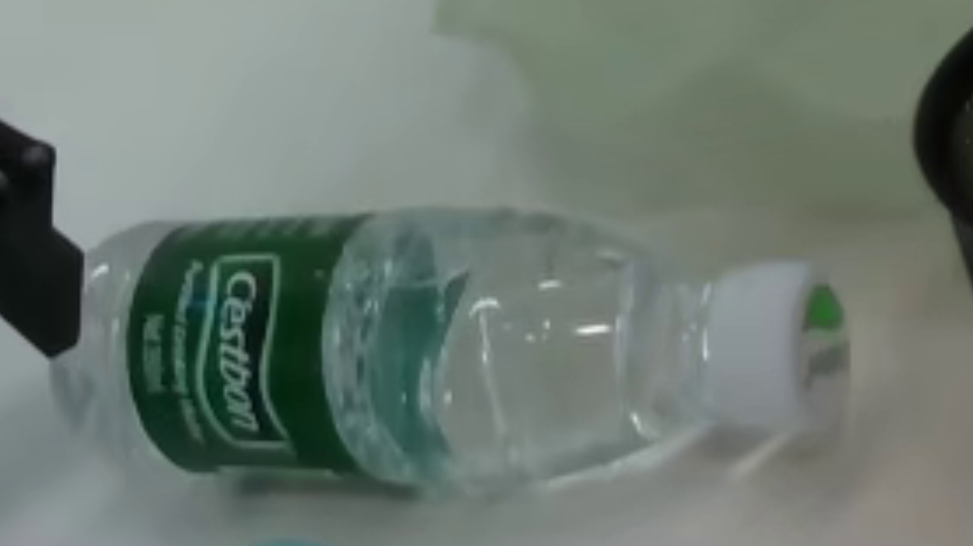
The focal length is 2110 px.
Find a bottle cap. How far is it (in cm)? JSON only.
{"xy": [778, 351], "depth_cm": 40.0}
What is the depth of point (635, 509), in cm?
43.7
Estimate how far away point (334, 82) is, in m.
0.65
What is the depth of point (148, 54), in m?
0.72
